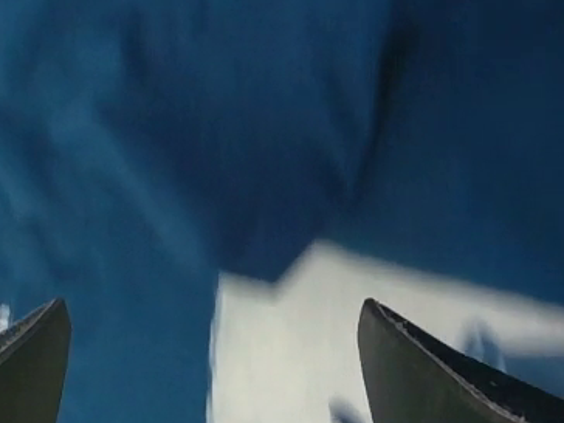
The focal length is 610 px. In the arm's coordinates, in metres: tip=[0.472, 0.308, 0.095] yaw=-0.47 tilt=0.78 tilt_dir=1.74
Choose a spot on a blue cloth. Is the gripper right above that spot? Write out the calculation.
Blue cloth: at (194, 70)
Spot straight below the gripper: (316, 248)
Error right in the picture ≈ -0.042 m
Error up in the picture ≈ 0.059 m
Picture right, in the arm's axes = (cos(yaw), sin(yaw)) = (cos(-0.47), sin(-0.47)) = (0.892, -0.453)
Picture up, in the arm's axes = (-sin(yaw), cos(yaw)) = (0.453, 0.892)
Move = error right × picture right + error up × picture up = -0.042 × (0.892, -0.453) + 0.059 × (0.453, 0.892) = (-0.011, 0.072) m
Goal = tip + move = (0.472, 0.308) + (-0.011, 0.072) = (0.461, 0.380) m
Length of the move = √((-0.011)² + 0.072²) = 0.073 m
Lined up (within 0.02 m)? 0.073 ≥ 0.02, so no
